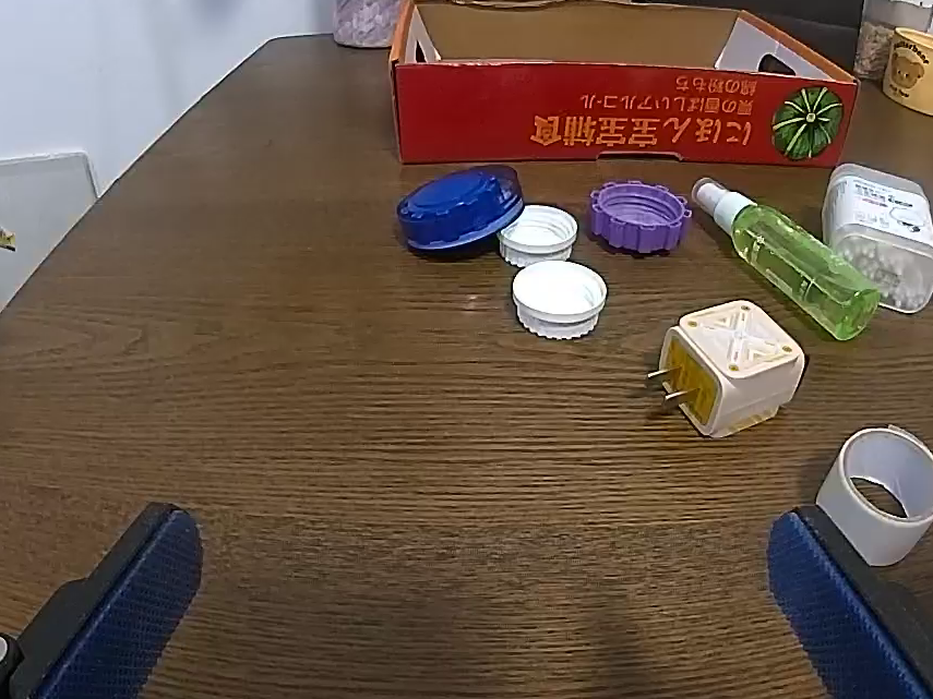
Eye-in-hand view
> If a curtain were drawn across the photo starting from the left edge, would the white tape roll be hidden before the centre is? Return JSON.
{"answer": "no"}
> Poking the blue lid so it drifts toward the white tape roll: right or left side, as the camera sees it? Return JSON.
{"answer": "left"}
> If the camera may only move in a straight line, which of the blue lid or the white tape roll is the shorter trip to bump? Return JSON.
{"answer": "the white tape roll"}
> Suppose you list the objects from nearest to farthest relative to the camera. Is the blue lid listed earlier than the white tape roll? Return JSON.
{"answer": "no"}
